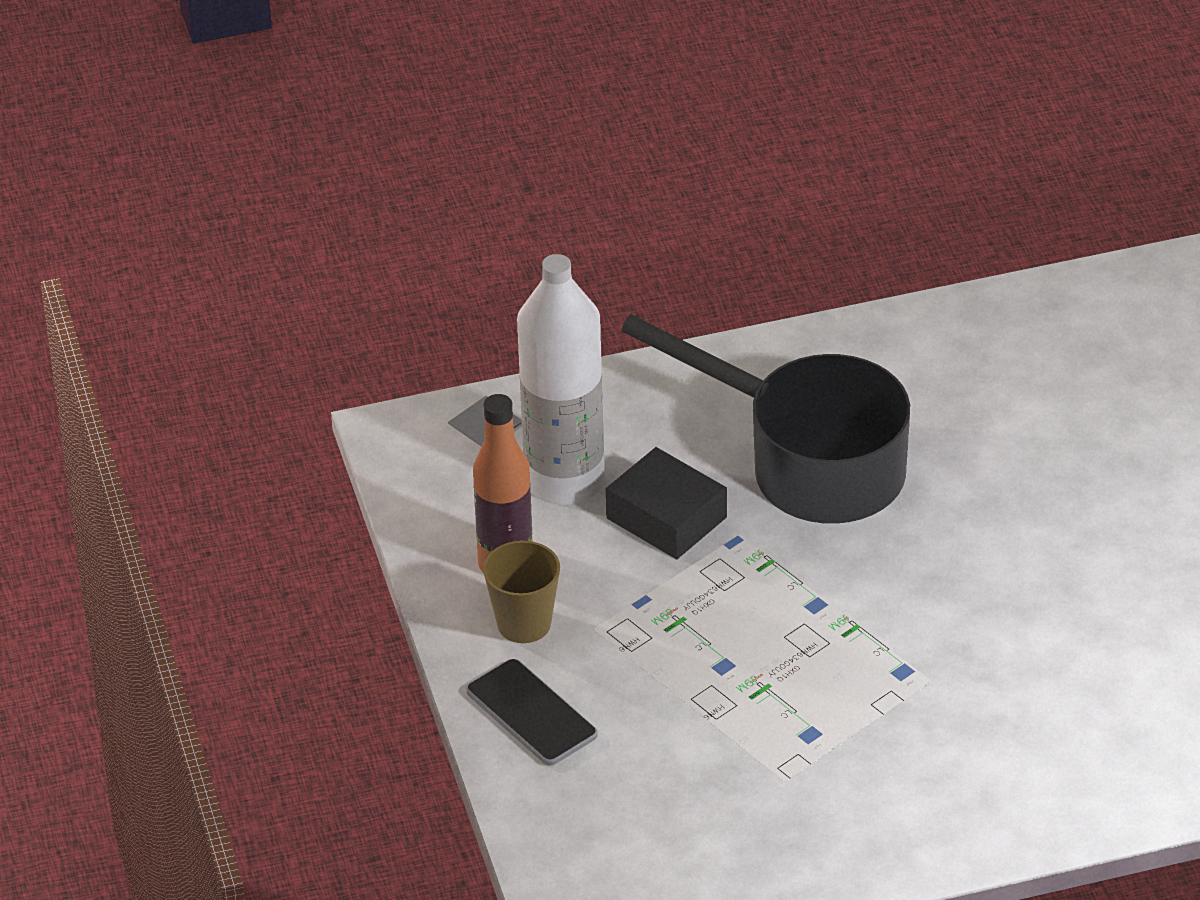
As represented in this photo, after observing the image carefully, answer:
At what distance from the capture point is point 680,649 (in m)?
5.277

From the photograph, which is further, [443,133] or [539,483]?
[443,133]

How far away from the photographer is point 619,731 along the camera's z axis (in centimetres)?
519.5

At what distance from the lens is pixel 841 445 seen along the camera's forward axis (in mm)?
5490

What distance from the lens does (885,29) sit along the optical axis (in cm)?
697.5

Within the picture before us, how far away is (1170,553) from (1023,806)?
1.321 ft

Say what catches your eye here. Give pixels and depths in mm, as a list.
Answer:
- pot [814, 428]: 5511 mm
- bottle [561, 388]: 5319 mm

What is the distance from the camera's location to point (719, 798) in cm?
512.4

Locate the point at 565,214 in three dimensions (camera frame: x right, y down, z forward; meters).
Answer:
(-0.046, -0.315, 6.708)

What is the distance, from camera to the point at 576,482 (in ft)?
17.777

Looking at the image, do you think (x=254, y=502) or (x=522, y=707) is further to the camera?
(x=254, y=502)

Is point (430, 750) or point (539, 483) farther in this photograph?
point (430, 750)

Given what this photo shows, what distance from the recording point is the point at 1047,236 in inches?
261.98

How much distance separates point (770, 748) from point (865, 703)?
11.8 centimetres

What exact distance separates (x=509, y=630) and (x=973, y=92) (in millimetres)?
1838

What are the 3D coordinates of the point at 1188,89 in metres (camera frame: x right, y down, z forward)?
(0.806, -0.494, 6.867)

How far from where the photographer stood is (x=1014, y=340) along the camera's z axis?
5.613m

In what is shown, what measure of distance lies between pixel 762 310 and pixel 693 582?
1.260m
